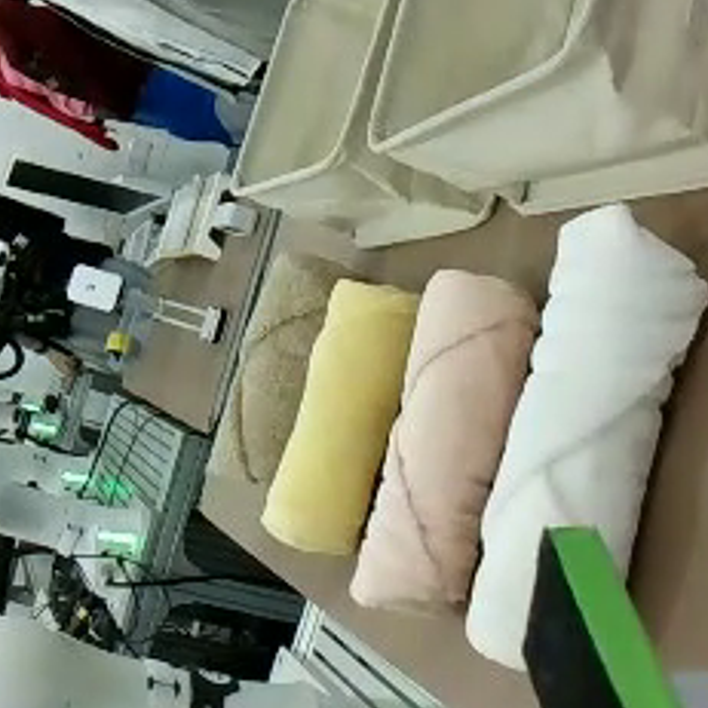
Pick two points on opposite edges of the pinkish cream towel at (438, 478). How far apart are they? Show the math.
Actual span ≈ 20.9 cm
Edge pixels: (406, 609), (489, 275)
Apparent span = sqrt((489 - 406)^2 + (609 - 275)^2) = 344 px
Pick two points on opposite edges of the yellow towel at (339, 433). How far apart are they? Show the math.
Actual span ≈ 20.9 cm
Edge pixels: (303, 550), (385, 287)
Apparent span = sqrt((385 - 303)^2 + (550 - 287)^2) = 275 px
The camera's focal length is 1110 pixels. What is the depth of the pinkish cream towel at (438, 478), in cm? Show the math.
Depth = focal length * actual span / apparent span = 1110 * 20.9 / 344 = 67.4 cm
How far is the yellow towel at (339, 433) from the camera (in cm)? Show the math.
Depth = focal length * actual span / apparent span = 1110 * 20.9 / 275 = 84.4 cm
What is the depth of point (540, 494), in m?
0.51
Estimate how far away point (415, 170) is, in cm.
78.9
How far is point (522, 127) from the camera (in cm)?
58.1
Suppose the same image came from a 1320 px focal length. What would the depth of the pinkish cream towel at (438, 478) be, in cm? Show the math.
Depth = focal length * actual span / apparent span = 1320 * 20.9 / 344 = 80.2 cm
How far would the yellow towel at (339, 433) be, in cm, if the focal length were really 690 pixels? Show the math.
Depth = focal length * actual span / apparent span = 690 * 20.9 / 275 = 52.4 cm
